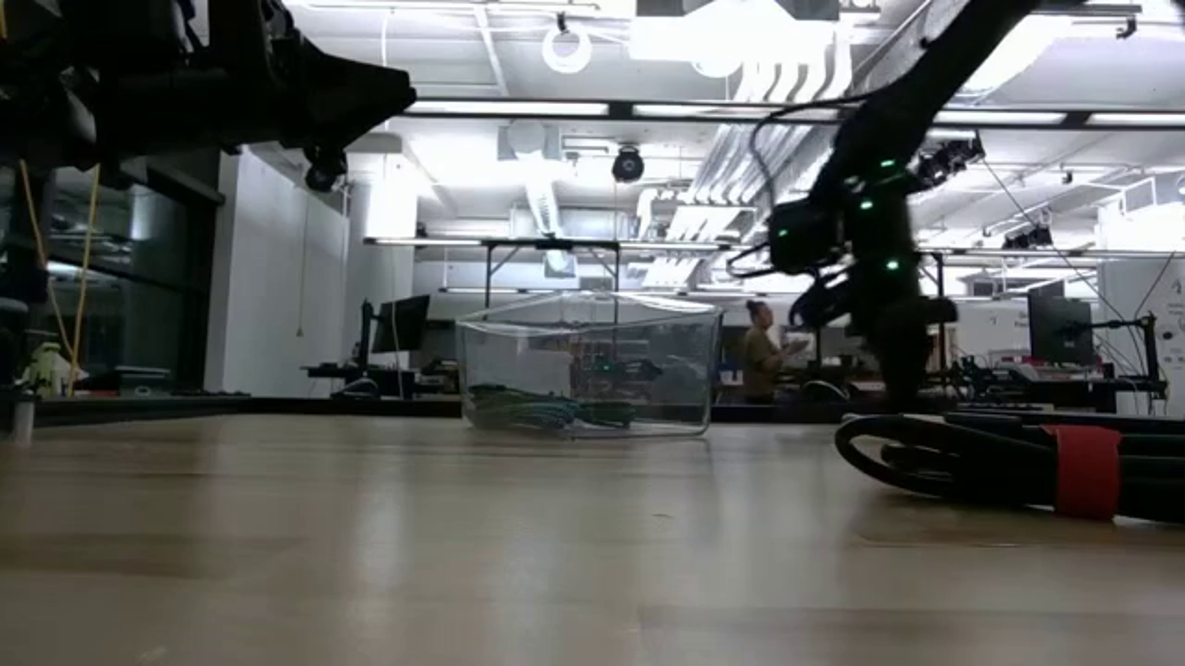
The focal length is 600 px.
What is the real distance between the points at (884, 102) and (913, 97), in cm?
2.4
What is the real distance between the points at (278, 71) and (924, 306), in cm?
50.7
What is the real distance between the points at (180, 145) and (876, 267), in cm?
57.6
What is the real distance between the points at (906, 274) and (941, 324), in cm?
8.3
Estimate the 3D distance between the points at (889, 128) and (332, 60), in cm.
46.8
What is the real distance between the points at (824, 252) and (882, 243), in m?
0.059
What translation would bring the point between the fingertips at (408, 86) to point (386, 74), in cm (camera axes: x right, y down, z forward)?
-1.1, 0.0, -1.9
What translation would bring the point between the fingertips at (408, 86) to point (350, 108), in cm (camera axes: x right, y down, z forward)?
-3.4, 2.7, -2.6
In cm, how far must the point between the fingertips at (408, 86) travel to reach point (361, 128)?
5.1
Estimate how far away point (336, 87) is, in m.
0.435
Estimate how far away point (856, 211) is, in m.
0.569
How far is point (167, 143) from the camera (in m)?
0.430
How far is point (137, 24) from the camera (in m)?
0.415
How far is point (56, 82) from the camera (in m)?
0.388
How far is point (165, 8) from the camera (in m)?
0.432
